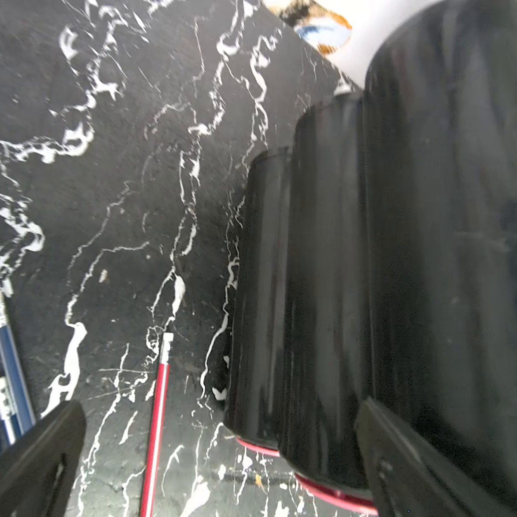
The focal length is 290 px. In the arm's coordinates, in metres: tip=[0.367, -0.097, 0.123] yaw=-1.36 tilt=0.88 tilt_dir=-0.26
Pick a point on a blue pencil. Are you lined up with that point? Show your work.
Blue pencil: pixel (26, 417)
Going straight down, the gripper lands at: (140, 381)
Offset right in the image ≈ -0.061 m
Offset up in the image ≈ -0.013 m
Image right, in the arm's axes = (cos(yaw), sin(yaw)) = (cos(-1.36), sin(-1.36)) = (0.209, -0.978)
Image up, in the arm's axes = (-sin(yaw), cos(yaw)) = (0.978, 0.209)
Move = offset right * image right + offset up * image up = -0.061 * (0.209, -0.978) + (-0.013) * (0.978, 0.209) = (-0.025, 0.057) m
Goal = tip + move = (0.367, -0.097) + (-0.025, 0.057) = (0.342, -0.040) m
Length of the move = sqrt((-0.025)^2 + 0.057^2) = 0.062 m
Lined up (within 0.02 m)? 0.062 >= 0.02, so no
